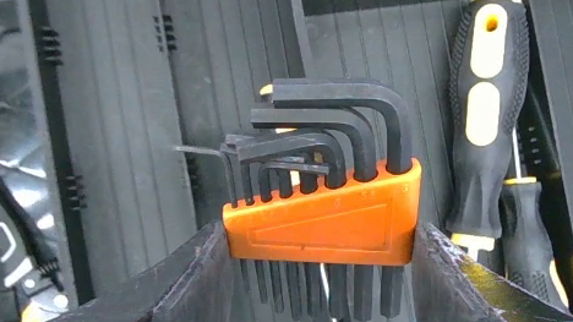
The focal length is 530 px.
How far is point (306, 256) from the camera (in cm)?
13.8
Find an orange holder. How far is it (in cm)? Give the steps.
Position in the image: (349, 223)
Edge pixels: (223, 211), (418, 211)
Apparent span = 418 - 223 = 195 px
True span ≈ 4.9 cm
Depth = focal length × true span / apparent span = 530 × 4.9 / 195 = 13.3 cm
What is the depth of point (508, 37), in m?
0.21
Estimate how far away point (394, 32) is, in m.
0.23
